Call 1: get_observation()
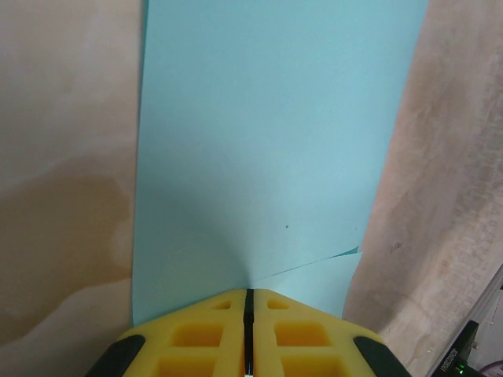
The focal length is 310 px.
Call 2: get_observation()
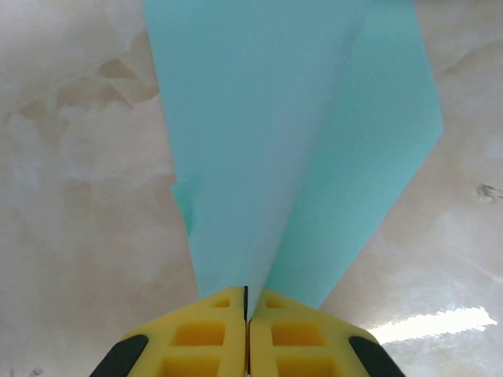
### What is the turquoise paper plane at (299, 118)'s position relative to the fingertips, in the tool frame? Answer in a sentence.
I can touch the turquoise paper plane at (299, 118) with my fingertips by moving 0.018m to the right, 0.047m up and 0.043m forward.

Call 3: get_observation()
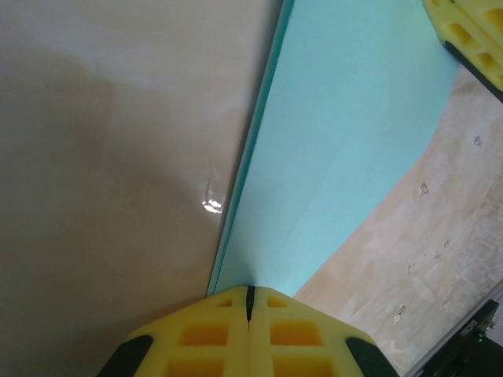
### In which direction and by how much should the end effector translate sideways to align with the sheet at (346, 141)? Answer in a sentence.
The sideways correction needed to align the end effector with the sheet at (346, 141) is 0.030m to the right.

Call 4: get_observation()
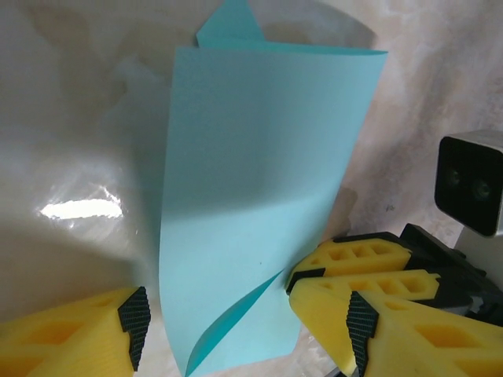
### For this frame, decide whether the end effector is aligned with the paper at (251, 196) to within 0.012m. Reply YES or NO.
NO

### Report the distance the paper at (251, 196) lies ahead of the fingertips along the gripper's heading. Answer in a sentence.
Counting only the direction the gripper points, the paper at (251, 196) is ahead of the jaw tips by 0.026m.

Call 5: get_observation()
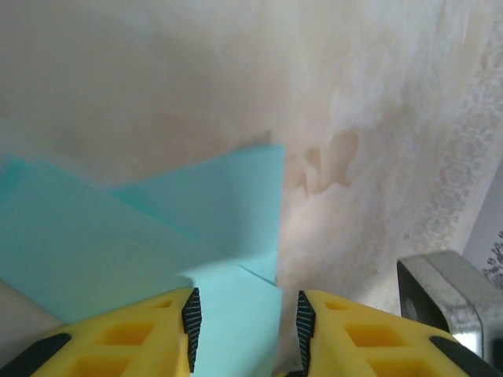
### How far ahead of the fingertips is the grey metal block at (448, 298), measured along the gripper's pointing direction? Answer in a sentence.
The approach-axis offset between the TCP and the grey metal block at (448, 298) is 0.008m.

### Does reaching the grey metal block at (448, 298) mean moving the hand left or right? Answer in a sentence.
For alignment with the grey metal block at (448, 298), the direction of travel is right.

